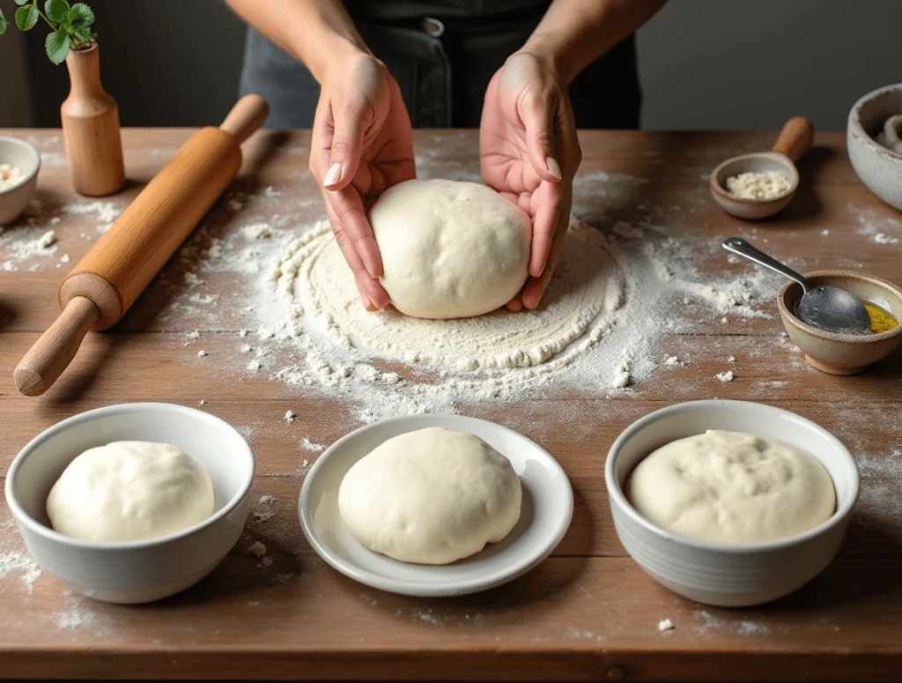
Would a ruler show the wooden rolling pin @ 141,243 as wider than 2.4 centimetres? yep
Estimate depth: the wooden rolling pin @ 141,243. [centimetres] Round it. 142
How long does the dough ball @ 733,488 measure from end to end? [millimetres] 146
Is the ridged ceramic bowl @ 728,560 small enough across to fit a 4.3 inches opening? nope
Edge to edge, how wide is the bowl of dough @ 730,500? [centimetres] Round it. 17
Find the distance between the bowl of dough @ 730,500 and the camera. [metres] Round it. 1.04
